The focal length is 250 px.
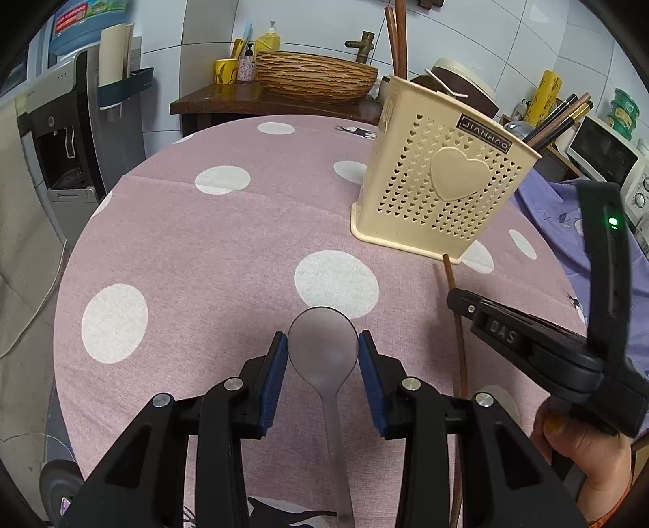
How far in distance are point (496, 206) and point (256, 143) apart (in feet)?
1.113

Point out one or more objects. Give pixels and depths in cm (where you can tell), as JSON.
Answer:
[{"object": "woven basket", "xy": [316, 79], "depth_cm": 50.2}, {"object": "water dispenser", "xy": [69, 143]}, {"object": "pink dotted tablecloth", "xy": [202, 243], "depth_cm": 20.2}, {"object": "translucent grey spoon", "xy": [325, 333], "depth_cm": 12.3}, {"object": "microwave", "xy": [604, 158]}, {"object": "holder", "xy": [442, 182], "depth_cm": 18.1}]

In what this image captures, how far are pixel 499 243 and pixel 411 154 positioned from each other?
0.833ft

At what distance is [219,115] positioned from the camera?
0.563 metres

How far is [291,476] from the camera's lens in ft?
0.358

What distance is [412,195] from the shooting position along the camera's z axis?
0.656ft

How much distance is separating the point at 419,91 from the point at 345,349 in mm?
170

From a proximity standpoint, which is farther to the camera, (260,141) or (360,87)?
(360,87)

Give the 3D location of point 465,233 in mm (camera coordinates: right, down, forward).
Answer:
(145, -41, 222)

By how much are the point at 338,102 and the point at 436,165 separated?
58.8 cm

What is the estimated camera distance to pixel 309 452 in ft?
0.398

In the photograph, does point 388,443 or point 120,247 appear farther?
point 120,247

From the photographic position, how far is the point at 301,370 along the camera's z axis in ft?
0.390

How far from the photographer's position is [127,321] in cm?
14.2

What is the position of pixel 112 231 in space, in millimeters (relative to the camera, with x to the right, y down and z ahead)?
(-222, -44, 187)

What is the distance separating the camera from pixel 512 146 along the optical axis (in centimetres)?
13.8

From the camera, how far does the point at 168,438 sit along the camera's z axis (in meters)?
0.050

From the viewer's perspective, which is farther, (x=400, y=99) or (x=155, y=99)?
(x=155, y=99)
